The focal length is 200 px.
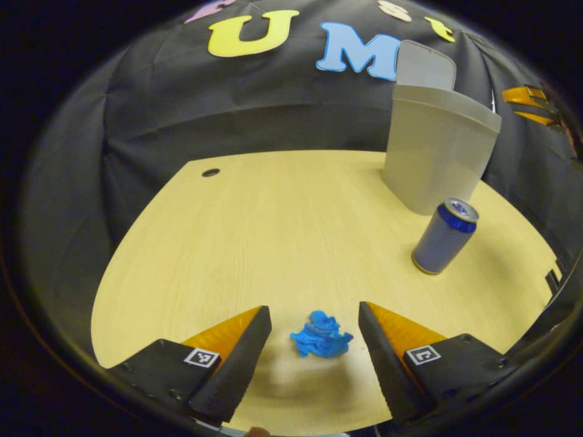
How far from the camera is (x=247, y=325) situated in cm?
10.9

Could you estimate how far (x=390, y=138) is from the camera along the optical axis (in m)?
0.378

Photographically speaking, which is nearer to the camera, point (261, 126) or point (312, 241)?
point (312, 241)

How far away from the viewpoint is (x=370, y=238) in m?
0.298

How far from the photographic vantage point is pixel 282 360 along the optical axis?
0.153 metres

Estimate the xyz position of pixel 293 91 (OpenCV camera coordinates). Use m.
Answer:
(-0.011, -0.544, 0.583)

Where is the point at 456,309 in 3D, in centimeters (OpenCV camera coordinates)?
(22.8, 14.6, 16.8)

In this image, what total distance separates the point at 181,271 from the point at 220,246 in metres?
0.079

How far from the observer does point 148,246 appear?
29.3cm

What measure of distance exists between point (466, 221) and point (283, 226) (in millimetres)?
280

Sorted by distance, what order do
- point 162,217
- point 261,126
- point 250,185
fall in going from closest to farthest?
point 162,217 < point 250,185 < point 261,126

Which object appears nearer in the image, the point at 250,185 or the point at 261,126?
the point at 250,185

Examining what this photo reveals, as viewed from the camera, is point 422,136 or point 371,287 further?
point 422,136

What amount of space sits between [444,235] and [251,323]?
241 millimetres

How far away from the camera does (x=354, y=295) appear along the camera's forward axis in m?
0.217

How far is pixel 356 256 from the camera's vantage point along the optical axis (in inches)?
10.62

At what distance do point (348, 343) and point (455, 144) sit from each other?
0.385m

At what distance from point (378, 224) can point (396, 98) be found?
1.062 feet

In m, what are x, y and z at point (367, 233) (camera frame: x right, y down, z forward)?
(0.127, 0.028, 0.308)

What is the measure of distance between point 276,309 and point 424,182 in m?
0.356

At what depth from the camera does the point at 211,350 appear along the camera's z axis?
0.074 metres

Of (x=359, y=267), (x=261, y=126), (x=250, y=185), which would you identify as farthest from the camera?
(x=261, y=126)

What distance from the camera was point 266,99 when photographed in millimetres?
595
